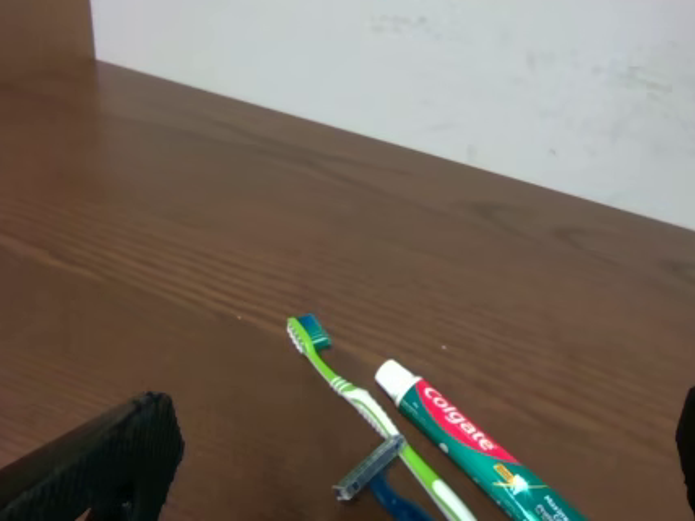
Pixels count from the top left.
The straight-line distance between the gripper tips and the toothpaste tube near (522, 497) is 19.7 centimetres.
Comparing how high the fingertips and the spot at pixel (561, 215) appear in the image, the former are lower.
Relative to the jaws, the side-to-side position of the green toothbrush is 6.6 centimetres left.
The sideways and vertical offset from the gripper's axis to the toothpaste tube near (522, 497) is 5.2 centimetres right and 15.9 centimetres down.
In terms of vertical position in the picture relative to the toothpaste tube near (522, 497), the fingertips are further up.
